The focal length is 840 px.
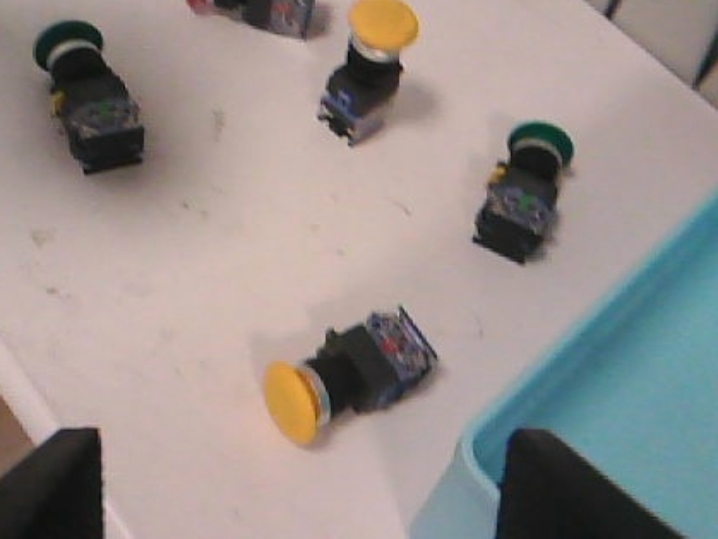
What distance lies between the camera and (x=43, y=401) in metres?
0.364

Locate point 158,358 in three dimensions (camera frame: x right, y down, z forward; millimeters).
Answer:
(-94, 42, 391)

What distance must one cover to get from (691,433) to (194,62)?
0.342 meters

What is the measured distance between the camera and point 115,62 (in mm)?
486

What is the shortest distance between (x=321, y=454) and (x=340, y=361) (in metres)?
0.044

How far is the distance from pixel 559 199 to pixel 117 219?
0.259 m

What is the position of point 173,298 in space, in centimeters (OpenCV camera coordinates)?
(-9.1, 1.4, 41.0)

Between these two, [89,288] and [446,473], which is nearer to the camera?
[446,473]

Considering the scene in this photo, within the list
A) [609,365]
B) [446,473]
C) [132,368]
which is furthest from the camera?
[609,365]

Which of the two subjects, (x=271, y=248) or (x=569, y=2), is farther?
(x=569, y=2)

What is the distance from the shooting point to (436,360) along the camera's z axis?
1.308ft

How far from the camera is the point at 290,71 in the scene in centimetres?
51.9

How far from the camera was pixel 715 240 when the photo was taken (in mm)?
519

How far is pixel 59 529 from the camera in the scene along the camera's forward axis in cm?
9.3

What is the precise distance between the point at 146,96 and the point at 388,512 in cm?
26.6

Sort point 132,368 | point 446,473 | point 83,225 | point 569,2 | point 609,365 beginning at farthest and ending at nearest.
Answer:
point 569,2 → point 609,365 → point 83,225 → point 132,368 → point 446,473

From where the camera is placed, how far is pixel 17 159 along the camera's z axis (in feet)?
1.412

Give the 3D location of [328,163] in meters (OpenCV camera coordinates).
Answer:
(-0.018, -0.061, 0.486)

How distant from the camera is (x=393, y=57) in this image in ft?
1.489

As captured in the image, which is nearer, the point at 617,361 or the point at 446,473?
the point at 446,473

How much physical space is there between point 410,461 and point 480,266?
12.7 centimetres

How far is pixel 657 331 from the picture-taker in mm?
471

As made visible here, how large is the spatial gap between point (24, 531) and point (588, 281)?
0.433 meters
